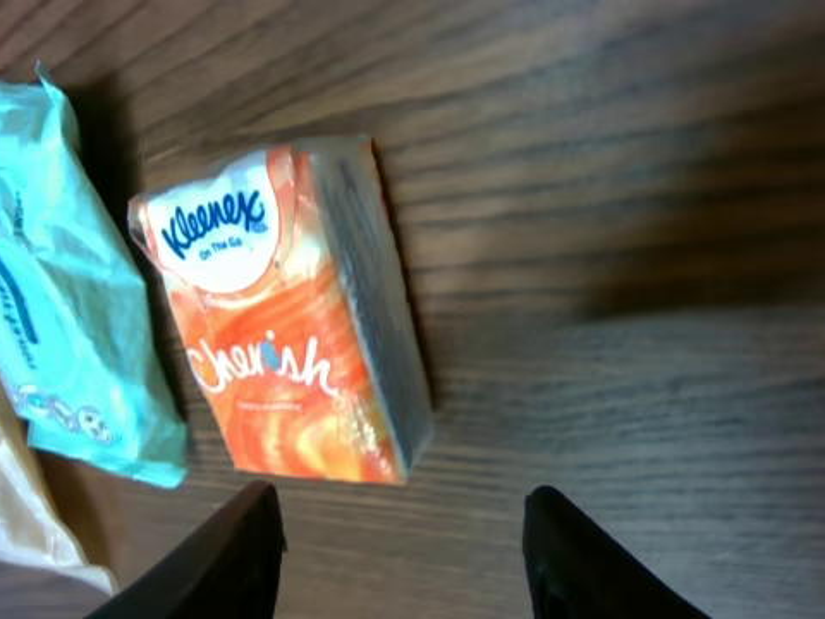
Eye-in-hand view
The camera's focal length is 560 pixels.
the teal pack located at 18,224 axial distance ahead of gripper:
6.5 cm
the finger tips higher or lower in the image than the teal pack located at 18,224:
lower
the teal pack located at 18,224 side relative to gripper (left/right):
left
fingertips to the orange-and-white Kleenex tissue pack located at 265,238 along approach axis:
3.2 cm
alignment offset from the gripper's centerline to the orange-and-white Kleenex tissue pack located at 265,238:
left by 2.8 cm and up by 3.8 cm
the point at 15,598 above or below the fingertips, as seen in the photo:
below
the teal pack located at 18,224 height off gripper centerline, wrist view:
up by 3.2 cm
